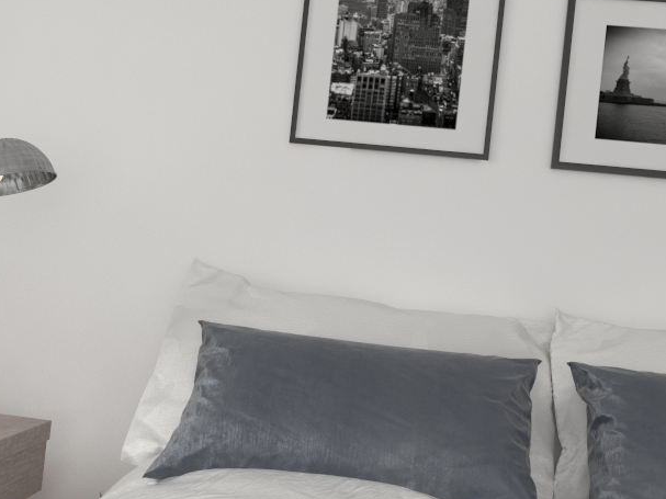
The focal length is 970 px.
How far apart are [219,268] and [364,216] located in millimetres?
429

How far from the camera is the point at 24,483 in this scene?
2392mm

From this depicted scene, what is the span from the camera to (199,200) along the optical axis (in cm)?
272

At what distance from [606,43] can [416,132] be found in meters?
0.55

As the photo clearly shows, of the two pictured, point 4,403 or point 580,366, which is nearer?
point 580,366

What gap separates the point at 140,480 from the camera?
80.5 inches

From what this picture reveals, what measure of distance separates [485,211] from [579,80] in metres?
0.43

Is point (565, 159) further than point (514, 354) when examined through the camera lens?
Yes

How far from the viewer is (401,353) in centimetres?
220

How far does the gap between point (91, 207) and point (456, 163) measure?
3.39 feet

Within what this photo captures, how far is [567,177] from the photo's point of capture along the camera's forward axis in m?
2.65

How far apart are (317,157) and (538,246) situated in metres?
0.65

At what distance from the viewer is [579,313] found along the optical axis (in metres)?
2.63

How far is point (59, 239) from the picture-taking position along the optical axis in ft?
9.03

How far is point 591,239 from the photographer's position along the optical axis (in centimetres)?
264

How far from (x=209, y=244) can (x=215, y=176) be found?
19cm

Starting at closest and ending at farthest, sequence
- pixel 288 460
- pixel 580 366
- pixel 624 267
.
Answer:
pixel 288 460, pixel 580 366, pixel 624 267

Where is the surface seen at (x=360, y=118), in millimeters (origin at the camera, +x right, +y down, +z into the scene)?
(75, -359, 2690)

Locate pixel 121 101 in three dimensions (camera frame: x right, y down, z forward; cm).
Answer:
(-60, -42, 275)

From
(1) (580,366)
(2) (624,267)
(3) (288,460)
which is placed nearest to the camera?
(3) (288,460)

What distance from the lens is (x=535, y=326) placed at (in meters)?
2.55

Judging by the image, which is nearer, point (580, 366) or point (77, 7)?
point (580, 366)

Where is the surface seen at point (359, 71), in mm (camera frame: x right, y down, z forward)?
(72, -489, 2693)
